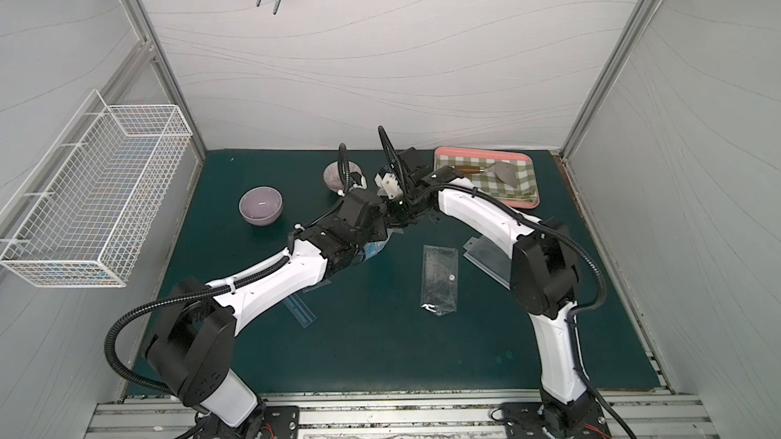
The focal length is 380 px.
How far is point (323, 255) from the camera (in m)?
0.588
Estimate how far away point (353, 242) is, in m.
0.661
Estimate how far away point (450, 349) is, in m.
0.855
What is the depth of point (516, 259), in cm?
55.0
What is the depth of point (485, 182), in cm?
115.5
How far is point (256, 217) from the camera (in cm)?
103.4
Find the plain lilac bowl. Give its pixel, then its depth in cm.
(261, 205), 107.0 cm
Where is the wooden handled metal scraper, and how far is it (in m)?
(506, 172), 1.175 m
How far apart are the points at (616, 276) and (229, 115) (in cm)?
117.8
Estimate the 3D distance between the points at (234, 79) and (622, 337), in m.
1.160
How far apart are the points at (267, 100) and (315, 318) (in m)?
0.626
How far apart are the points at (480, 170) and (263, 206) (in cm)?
64.7
